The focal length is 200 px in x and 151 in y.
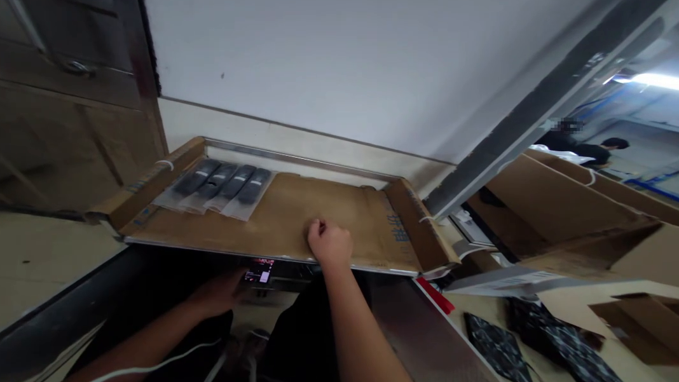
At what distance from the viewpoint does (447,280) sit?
1209mm

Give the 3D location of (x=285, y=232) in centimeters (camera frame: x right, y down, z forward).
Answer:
(-12.2, 12.0, 44.5)

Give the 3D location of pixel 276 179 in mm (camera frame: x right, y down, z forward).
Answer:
(-185, -43, 558)

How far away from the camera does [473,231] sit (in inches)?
25.71

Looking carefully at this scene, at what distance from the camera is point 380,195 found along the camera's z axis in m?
0.68

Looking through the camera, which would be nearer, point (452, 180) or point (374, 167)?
point (452, 180)

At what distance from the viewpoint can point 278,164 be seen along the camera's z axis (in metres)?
0.61

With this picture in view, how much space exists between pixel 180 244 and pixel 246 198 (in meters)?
0.17

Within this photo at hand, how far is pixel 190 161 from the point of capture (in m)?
0.44

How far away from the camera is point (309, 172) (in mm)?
649

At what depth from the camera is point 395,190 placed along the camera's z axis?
65.9cm

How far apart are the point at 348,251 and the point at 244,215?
24.2 cm

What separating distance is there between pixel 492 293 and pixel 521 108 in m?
1.50

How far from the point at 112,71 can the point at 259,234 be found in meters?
0.56

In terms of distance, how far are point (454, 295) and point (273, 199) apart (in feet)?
4.52

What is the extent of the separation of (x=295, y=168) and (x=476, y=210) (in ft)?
1.96

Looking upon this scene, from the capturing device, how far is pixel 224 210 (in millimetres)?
407

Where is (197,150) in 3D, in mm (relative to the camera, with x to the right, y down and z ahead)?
(-358, -136, 448)

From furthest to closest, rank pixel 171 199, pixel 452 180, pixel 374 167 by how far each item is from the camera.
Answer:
pixel 374 167 > pixel 452 180 > pixel 171 199

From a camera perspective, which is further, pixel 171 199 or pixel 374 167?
pixel 374 167

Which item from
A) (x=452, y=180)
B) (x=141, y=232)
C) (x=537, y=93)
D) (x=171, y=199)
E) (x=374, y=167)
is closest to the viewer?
(x=141, y=232)

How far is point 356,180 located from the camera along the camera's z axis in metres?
0.69

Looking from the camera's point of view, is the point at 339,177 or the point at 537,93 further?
the point at 339,177
